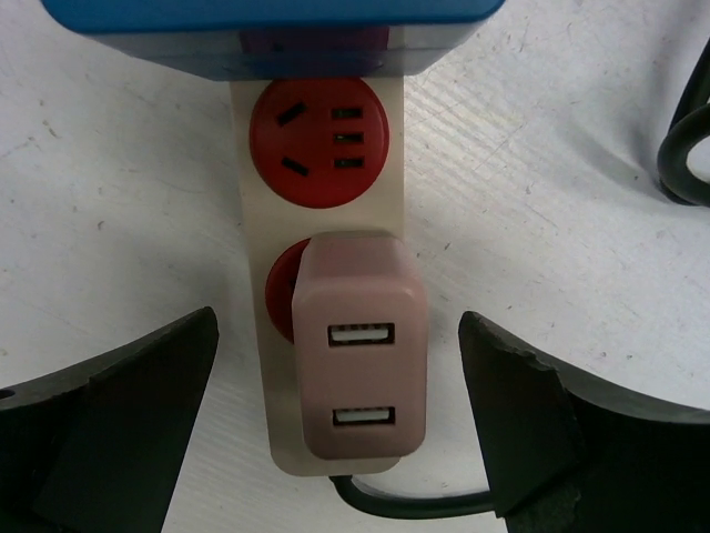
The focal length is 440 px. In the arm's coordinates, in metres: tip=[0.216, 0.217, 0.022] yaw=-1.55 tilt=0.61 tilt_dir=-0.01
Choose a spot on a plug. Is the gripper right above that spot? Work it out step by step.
Plug: at (358, 305)
Spot straight below the gripper: (336, 321)
Offset right in the image: about 0.005 m
Offset up in the image: about 0.029 m
Image right, in the arm's axes = (cos(yaw), sin(yaw)) = (cos(-1.55), sin(-1.55)) = (0.021, -1.000)
Image up, in the arm's axes = (-sin(yaw), cos(yaw)) = (1.000, 0.021)
Move = offset right * image right + offset up * image up = 0.005 * (0.021, -1.000) + 0.029 * (1.000, 0.021) = (0.029, -0.004) m
New position = tip + move = (0.216, 0.217) + (0.029, -0.004) = (0.245, 0.213) m
Distance to move = sqrt(0.029^2 + (-0.004)^2) = 0.029 m
Lined up (within 0.02 m)? 0.029 >= 0.02, so no
